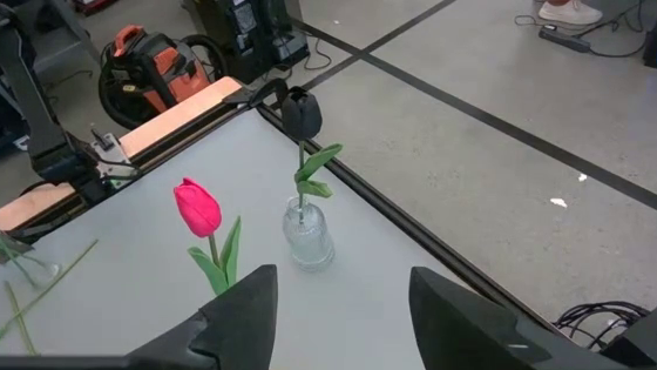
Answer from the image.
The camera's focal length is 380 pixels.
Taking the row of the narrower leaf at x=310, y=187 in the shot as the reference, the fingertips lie below it.
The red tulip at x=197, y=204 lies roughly 8 inches from the fingertips.
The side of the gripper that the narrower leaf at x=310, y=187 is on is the left.
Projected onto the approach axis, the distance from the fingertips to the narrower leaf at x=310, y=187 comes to 11 inches.
